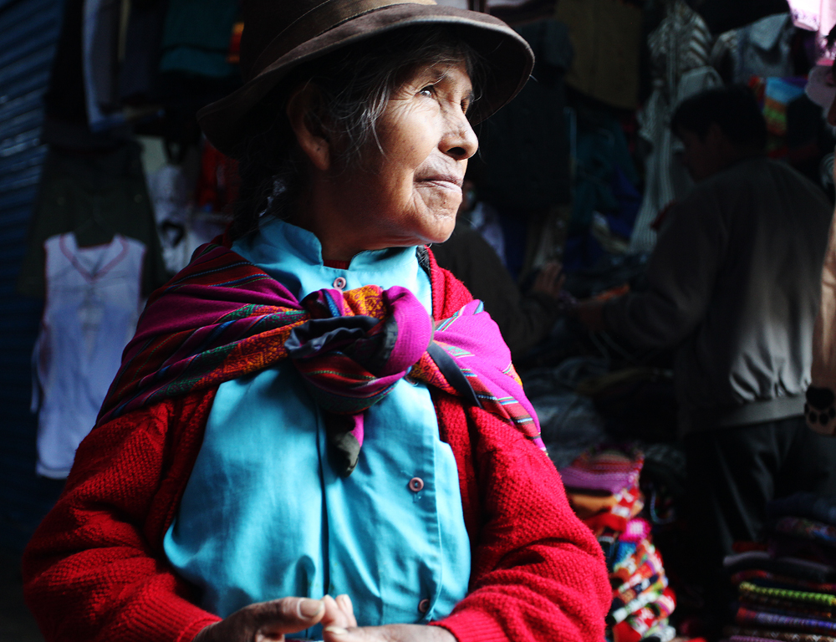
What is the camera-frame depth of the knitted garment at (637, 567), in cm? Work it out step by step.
Opposite edges: (613, 595), (661, 557)
Physical size parallel to the image plane ≈ 24.9 cm
Apparent size = √((661 - 613)² + (595 - 557)²) = 61 px
Focal length ≈ 700 px
Distance = focal length · physical size / apparent size = 700 · 24.9 / 61 = 285.7 cm
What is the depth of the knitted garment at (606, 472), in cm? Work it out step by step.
Opposite edges: (559, 472), (642, 467)
Physical size parallel to the image plane ≈ 36.6 cm
Apparent size = √((642 - 559)² + (472 - 467)²) = 83 px
Distance = focal length · physical size / apparent size = 700 · 36.6 / 83 = 308.7 cm
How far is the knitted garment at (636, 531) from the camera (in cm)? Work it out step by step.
Opposite edges: (621, 534), (649, 534)
Physical size parallel to the image plane ≈ 11.7 cm
Apparent size = 649 - 621 = 28 px
Distance = focal length · physical size / apparent size = 700 · 11.7 / 28 = 292.5 cm
